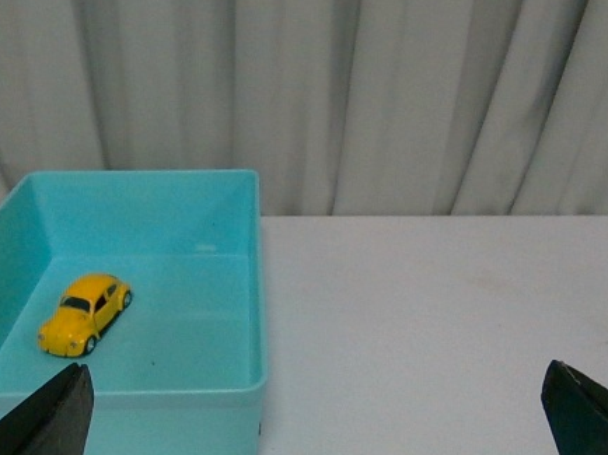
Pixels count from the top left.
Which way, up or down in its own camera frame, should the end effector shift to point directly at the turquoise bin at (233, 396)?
down
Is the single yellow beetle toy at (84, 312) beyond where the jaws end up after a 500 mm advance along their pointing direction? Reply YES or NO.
NO
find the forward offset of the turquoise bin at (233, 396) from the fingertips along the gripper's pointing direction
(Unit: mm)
142 mm
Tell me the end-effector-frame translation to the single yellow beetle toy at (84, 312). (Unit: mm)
left: 153 mm, down: 208 mm, forward: 299 mm
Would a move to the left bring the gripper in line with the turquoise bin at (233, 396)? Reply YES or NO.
YES
